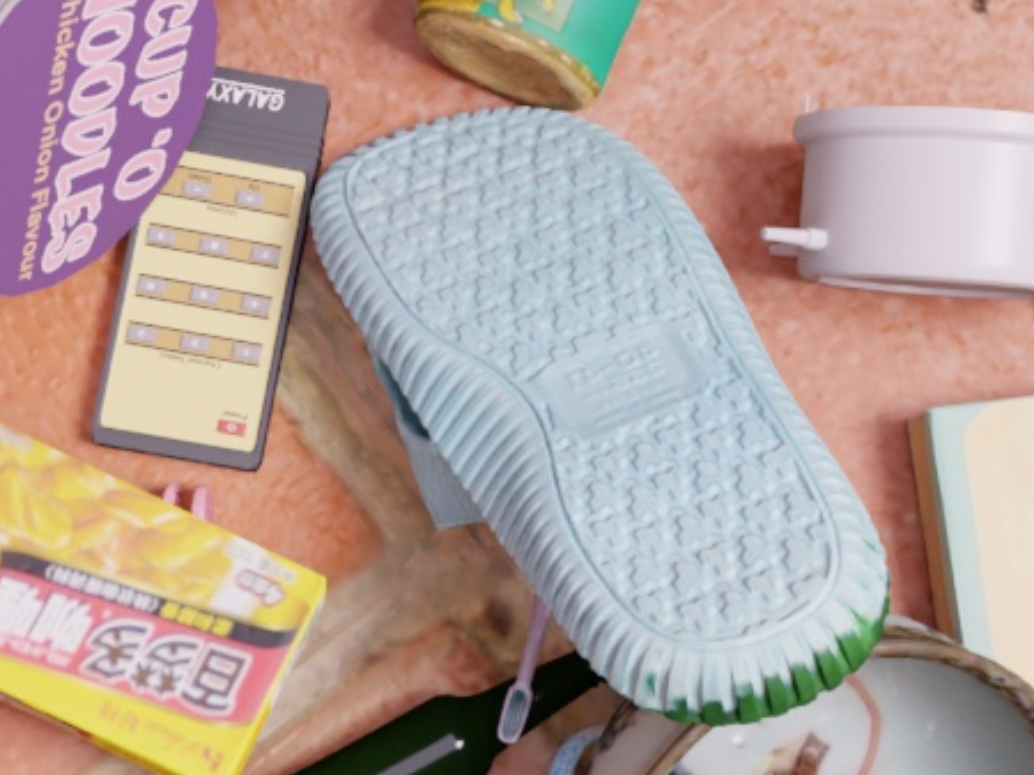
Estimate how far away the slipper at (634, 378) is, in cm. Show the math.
Edge pixels: (436, 120), (783, 714)
Physical size across the line of sight ≈ 21.0 cm
Size in the image = sqrt((783 - 436)^2 + (714 - 120)^2) = 688 px
Focal length ≈ 2110 px
Depth = focal length * physical size / size in the image = 2110 * 21.0 / 688 = 64.4 cm
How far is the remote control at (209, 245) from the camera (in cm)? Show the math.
Edge pixels: (248, 71), (173, 458)
Physical size across the line of sight ≈ 13.2 cm
Size in the image = sqrt((248 - 173)^2 + (458 - 71)^2) = 394 px
Depth = focal length * physical size / size in the image = 2110 * 13.2 / 394 = 70.7 cm
